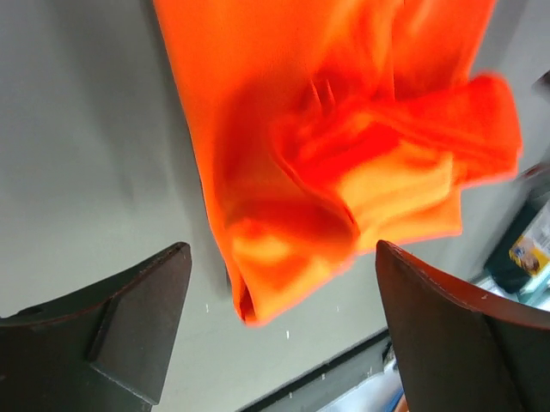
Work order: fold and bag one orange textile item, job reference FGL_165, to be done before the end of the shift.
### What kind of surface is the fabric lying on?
It is lying on a flat grey surface.

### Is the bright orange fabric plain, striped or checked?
Plain

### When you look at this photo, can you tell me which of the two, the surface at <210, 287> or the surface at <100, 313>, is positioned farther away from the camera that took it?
The surface at <210, 287> is deeper.

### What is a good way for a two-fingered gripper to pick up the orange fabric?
Pinch a raised fold and lift gently

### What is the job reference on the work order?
FGL_165

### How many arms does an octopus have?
An octopus has eight arms.

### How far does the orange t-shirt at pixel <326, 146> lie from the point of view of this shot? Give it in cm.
16.3 cm.

